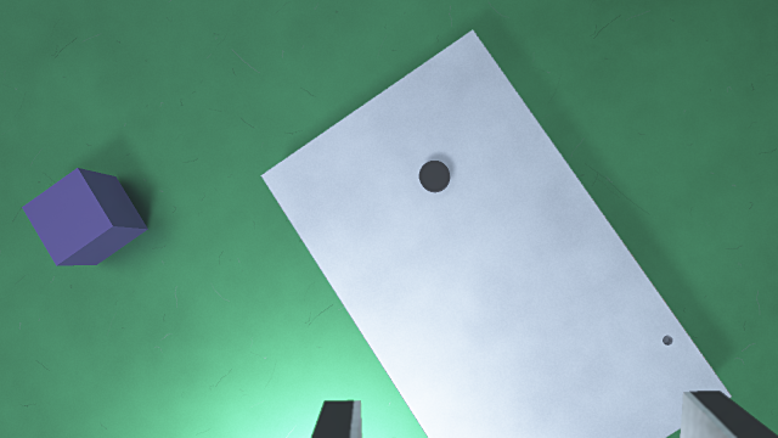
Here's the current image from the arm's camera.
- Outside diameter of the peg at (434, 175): 0.014 m
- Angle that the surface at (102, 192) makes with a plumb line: 0 deg
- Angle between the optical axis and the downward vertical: 8 deg
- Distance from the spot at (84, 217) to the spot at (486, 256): 0.199 m
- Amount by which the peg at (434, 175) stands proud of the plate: 0.007 m
